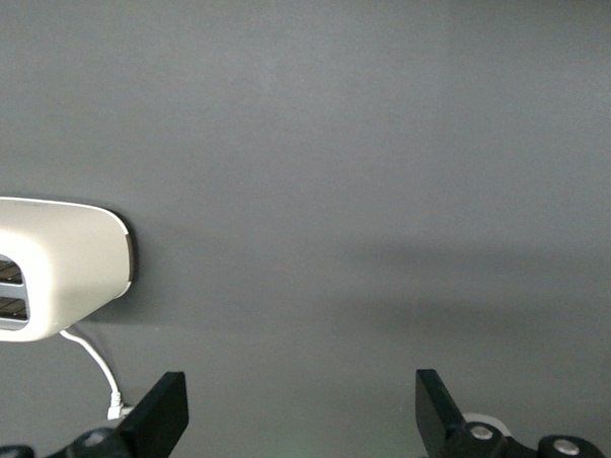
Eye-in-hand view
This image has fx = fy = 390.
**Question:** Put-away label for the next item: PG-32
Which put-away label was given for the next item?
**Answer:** PG-32

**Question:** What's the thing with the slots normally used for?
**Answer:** Toasting bread

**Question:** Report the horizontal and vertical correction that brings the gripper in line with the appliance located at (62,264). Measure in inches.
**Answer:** Correction is 10.9 inches left and 0.8 inches up.

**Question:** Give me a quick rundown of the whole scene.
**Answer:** A cream-white toaster with a white cord is partly in view at the left edge, on a plain grey surface. Two black gripper fingers come in from the bottom corners, and most of the surface is empty.

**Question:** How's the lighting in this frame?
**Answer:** It's fairly dim overall, with soft shadows on the grey surface.

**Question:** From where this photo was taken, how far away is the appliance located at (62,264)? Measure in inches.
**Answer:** Roughly 16.5 inches.

